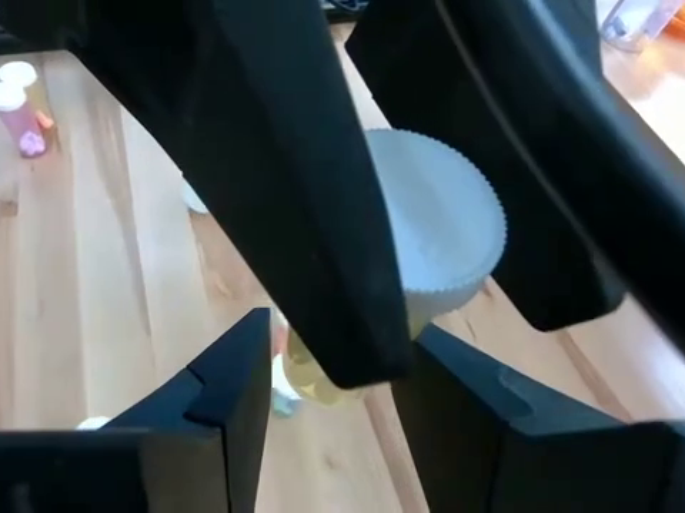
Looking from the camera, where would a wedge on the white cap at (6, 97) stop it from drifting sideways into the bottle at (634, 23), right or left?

right

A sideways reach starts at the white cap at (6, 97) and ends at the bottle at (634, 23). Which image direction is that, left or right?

right

